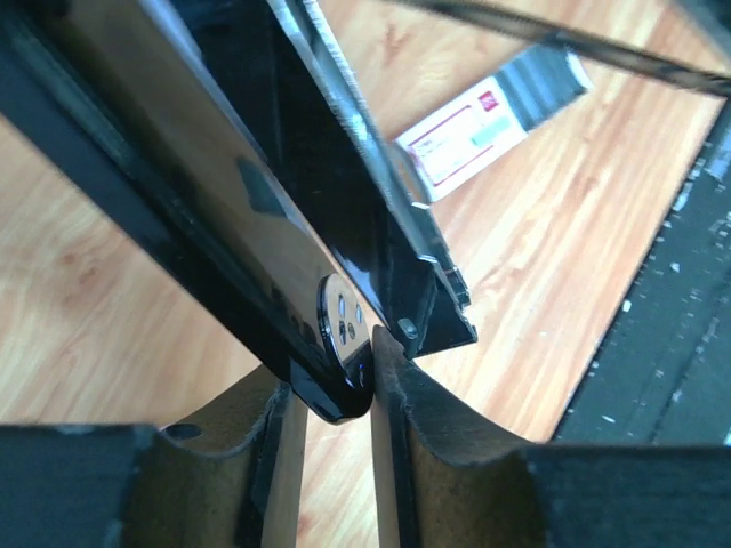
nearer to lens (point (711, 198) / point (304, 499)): point (304, 499)
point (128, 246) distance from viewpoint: 230 mm
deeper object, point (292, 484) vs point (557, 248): point (557, 248)
